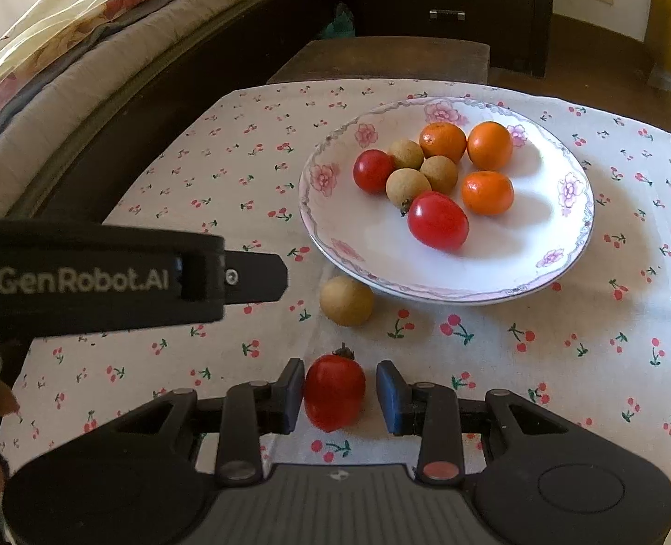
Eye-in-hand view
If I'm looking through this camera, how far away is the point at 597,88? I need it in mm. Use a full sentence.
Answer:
The distance from the camera to the point at 597,88 is 653 millimetres.
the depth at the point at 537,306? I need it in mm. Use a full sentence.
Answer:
Relative to the camera, the point at 537,306 sits at a depth of 168 millimetres.
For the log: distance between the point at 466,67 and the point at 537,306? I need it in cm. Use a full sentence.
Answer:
From the point at 466,67 to the point at 537,306 it is 30.7 centimetres.
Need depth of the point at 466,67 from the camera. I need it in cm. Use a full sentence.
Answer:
Measured from the camera, the point at 466,67 is 33.1 centimetres away.
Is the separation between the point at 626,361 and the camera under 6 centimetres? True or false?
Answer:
false
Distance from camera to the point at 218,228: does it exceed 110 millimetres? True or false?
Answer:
true
